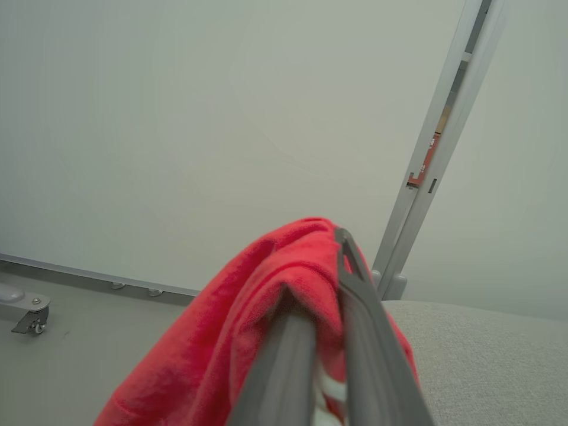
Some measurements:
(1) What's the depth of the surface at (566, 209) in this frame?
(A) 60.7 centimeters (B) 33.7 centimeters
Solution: A
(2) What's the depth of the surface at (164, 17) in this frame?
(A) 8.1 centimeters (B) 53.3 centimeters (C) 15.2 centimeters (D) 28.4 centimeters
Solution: B
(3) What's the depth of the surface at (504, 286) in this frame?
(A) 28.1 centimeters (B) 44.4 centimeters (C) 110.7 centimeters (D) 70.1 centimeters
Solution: D
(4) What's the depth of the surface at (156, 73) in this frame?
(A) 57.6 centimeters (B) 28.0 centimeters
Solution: A
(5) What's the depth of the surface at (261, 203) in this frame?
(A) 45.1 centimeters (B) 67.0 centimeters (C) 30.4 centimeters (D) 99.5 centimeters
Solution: B
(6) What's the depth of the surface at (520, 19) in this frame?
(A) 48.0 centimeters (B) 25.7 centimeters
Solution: A
